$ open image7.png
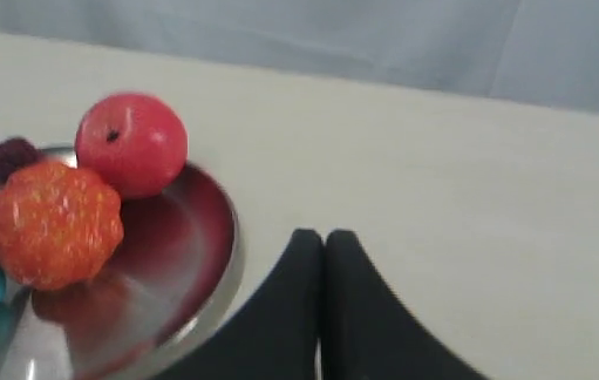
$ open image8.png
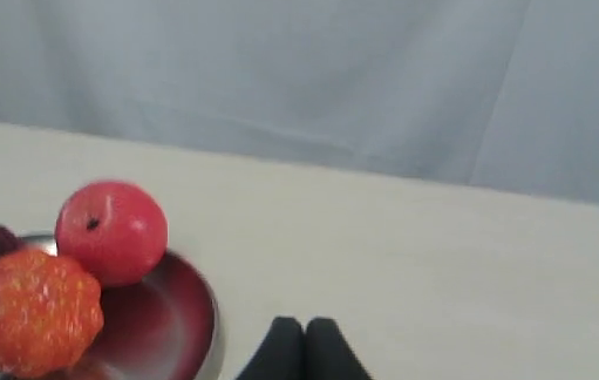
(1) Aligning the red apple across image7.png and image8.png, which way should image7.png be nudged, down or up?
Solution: Down
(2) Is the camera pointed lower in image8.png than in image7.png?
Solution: No
